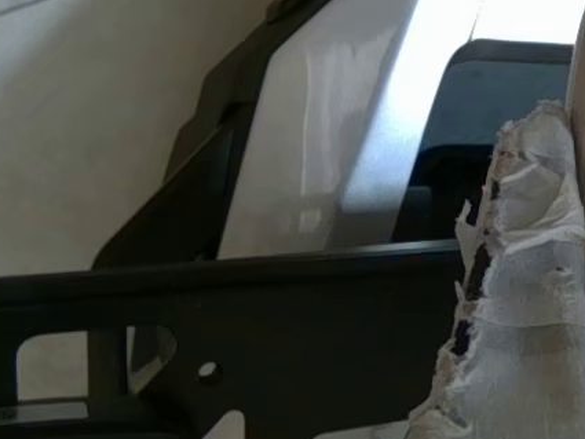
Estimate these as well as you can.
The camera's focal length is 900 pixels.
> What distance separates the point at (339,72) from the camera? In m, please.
0.451 metres
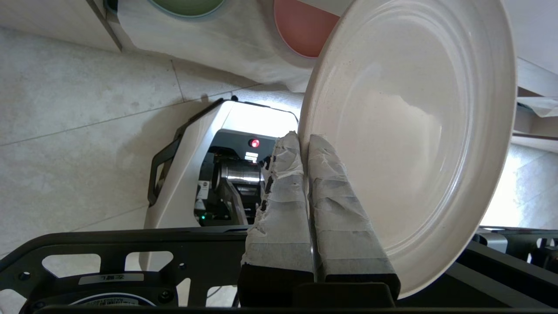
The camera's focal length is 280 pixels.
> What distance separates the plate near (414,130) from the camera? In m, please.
0.201 metres
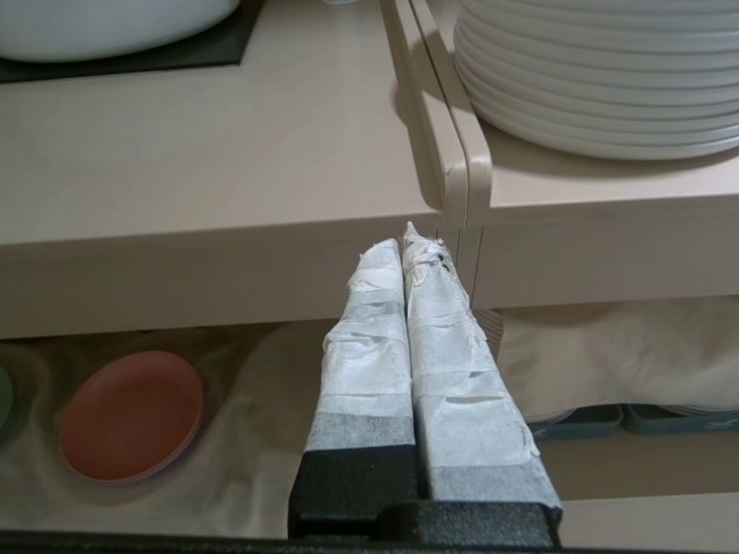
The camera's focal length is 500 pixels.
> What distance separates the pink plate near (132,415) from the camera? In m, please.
0.667 metres
